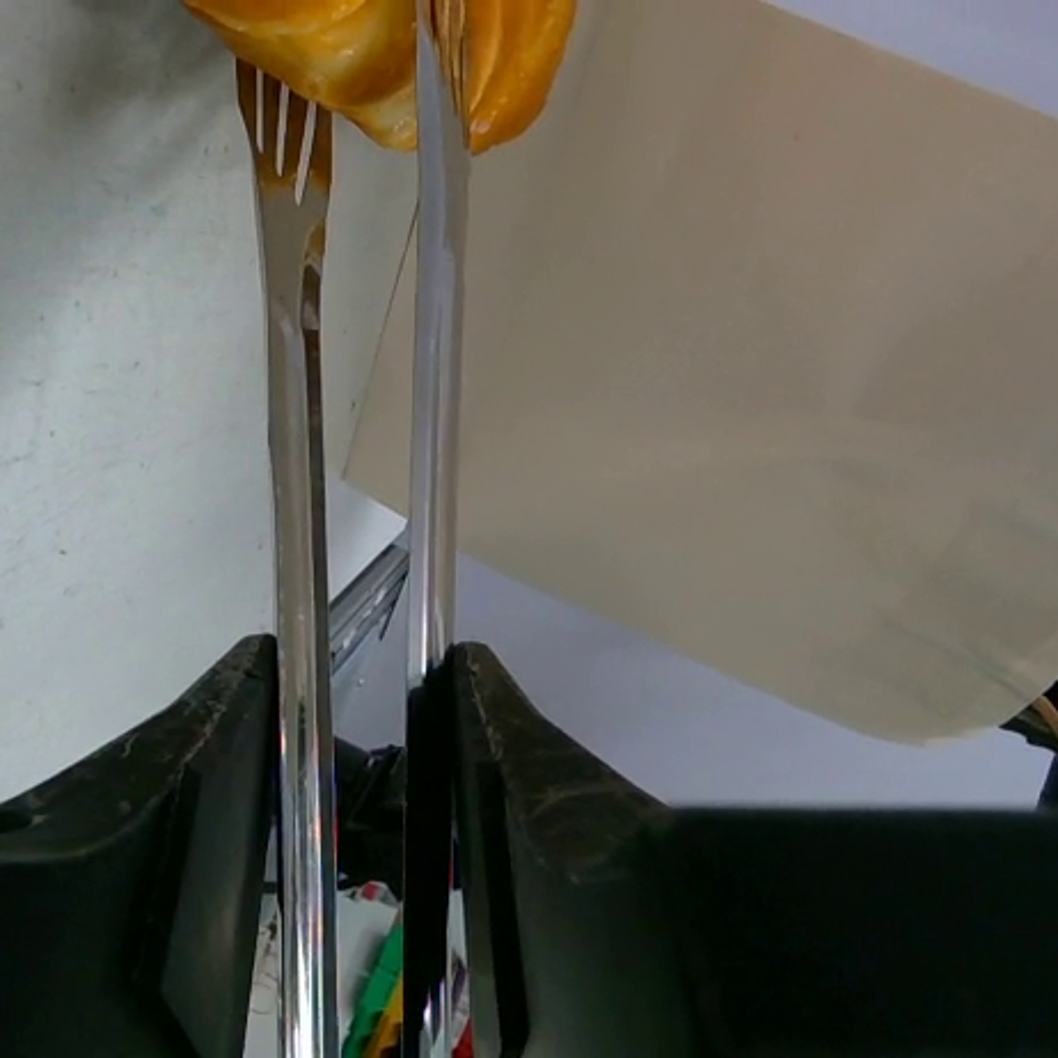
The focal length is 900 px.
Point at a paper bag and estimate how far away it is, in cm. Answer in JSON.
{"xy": [807, 413], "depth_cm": 30.9}
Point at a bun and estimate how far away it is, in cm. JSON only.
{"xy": [342, 51], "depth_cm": 15.1}
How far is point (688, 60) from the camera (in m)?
0.311
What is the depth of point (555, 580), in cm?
38.3
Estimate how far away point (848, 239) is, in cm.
29.0
